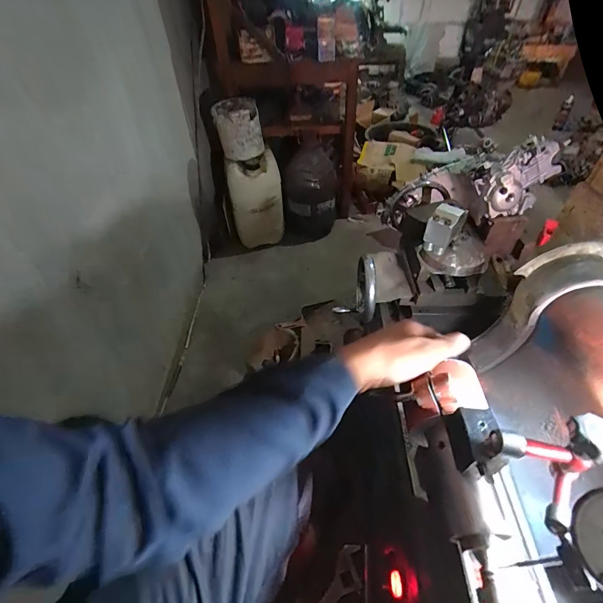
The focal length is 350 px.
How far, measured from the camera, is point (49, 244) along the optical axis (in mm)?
682

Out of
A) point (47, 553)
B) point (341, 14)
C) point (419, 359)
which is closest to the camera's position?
point (47, 553)

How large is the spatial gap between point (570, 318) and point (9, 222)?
842 millimetres

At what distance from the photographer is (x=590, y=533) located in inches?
8.25

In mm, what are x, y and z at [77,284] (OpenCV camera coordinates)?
(-505, -39, 779)

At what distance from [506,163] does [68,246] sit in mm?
1646

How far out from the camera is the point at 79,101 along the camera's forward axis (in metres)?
0.801

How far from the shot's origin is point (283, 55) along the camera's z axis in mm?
1479

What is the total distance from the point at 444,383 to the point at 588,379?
176 mm

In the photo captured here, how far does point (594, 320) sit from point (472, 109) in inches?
89.73

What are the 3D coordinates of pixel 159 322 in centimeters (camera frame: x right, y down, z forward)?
(-51.3, 7.4, 124.7)

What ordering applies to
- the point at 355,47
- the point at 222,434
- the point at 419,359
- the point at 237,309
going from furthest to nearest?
the point at 237,309
the point at 355,47
the point at 419,359
the point at 222,434

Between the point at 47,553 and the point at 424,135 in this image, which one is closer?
the point at 47,553

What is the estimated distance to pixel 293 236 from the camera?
1855 millimetres

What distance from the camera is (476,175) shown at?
61.60 inches

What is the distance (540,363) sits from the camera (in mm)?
442

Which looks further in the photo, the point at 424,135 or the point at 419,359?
the point at 424,135

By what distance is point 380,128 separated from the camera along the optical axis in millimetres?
2468

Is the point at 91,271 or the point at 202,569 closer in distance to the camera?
the point at 202,569

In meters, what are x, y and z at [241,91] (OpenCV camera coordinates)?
(-0.322, -1.121, 1.846)

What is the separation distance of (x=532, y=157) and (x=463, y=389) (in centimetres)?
158.2

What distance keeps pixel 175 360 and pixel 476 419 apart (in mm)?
1229

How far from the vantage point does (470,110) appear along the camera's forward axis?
7.117ft
